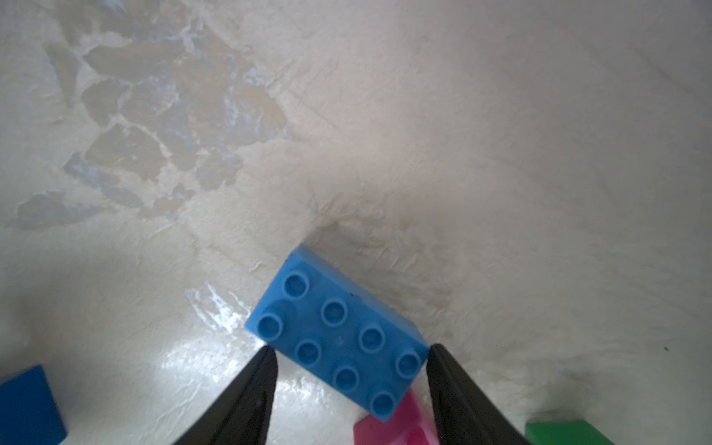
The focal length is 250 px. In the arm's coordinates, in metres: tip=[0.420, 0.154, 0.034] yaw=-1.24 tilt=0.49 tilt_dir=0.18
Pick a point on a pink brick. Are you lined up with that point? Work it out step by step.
Pink brick: pixel (397, 431)
Where the gripper would land: (353, 363)
Error right in the image ≈ 0.017 m
Error up in the image ≈ -0.027 m
Image right, in the arm's axes = (cos(yaw), sin(yaw)) = (cos(-1.24), sin(-1.24)) = (0.325, -0.946)
Image up, in the arm's axes = (-sin(yaw), cos(yaw)) = (0.946, 0.325)
Move = error right * image right + error up * image up = 0.017 * (0.325, -0.946) + (-0.027) * (0.946, 0.325) = (-0.020, -0.025) m
New position = tip + move = (0.420, 0.154) + (-0.020, -0.025) = (0.400, 0.129) m
Length of the move = sqrt((-0.020)^2 + (-0.025)^2) = 0.032 m
Lined up (within 0.02 m)? 0.032 >= 0.02, so no
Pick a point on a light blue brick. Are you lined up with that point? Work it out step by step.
Light blue brick: pixel (338, 338)
Where the gripper would land: (353, 363)
Error right in the image ≈ -0.007 m
Error up in the image ≈ 0.011 m
Image right, in the arm's axes = (cos(yaw), sin(yaw)) = (cos(-1.24), sin(-1.24)) = (0.325, -0.946)
Image up, in the arm's axes = (-sin(yaw), cos(yaw)) = (0.946, 0.325)
Move = error right * image right + error up * image up = -0.007 * (0.325, -0.946) + 0.011 * (0.946, 0.325) = (0.008, 0.010) m
New position = tip + move = (0.420, 0.154) + (0.008, 0.010) = (0.428, 0.164) m
Length of the move = sqrt(0.008^2 + 0.010^2) = 0.013 m
Lined up (within 0.02 m)? 0.013 < 0.02, so yes
